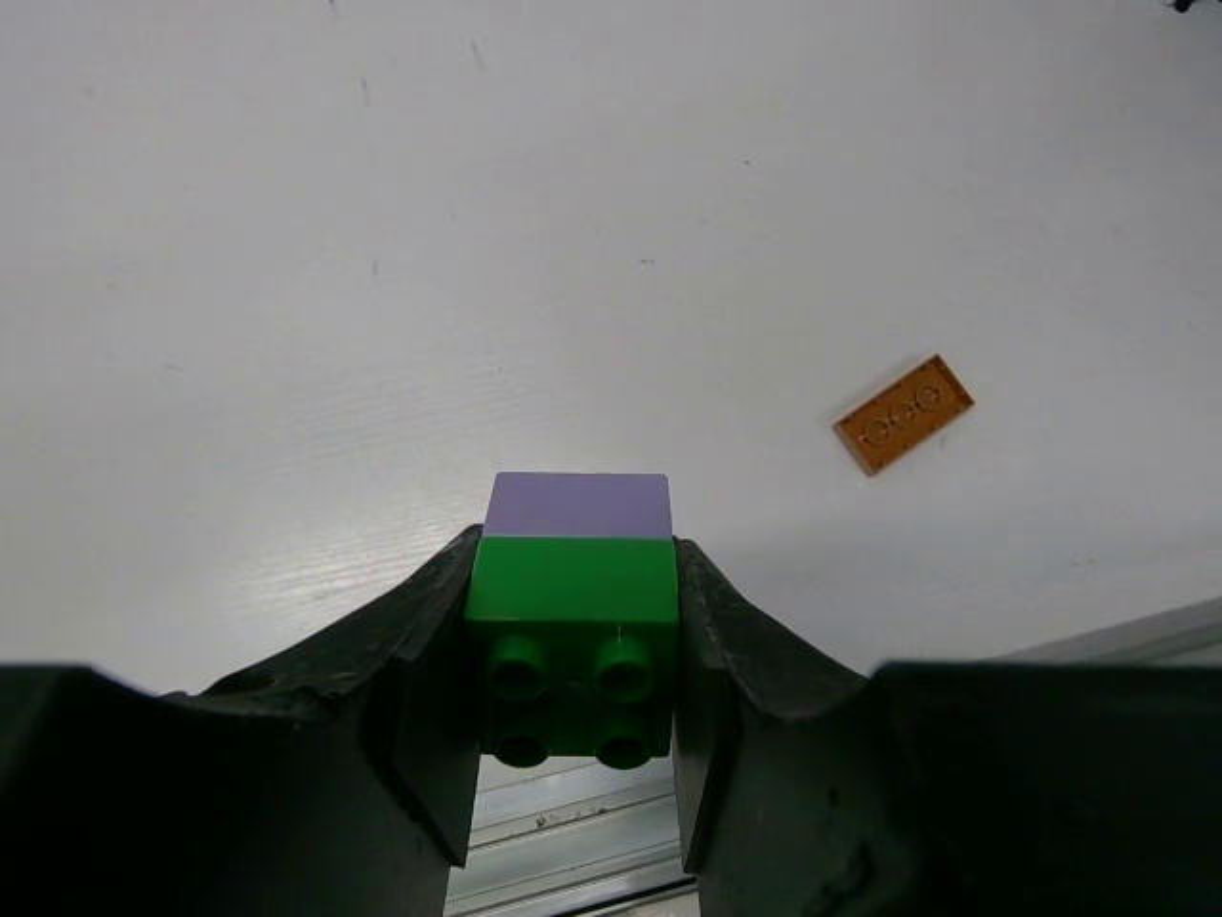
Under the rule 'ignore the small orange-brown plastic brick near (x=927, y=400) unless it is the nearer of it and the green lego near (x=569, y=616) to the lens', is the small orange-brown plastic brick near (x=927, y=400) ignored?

yes

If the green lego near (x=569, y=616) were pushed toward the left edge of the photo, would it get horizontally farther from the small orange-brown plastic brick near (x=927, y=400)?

yes

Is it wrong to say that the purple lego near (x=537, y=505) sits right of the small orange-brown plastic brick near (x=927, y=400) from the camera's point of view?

yes

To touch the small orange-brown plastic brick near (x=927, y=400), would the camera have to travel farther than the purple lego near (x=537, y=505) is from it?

yes

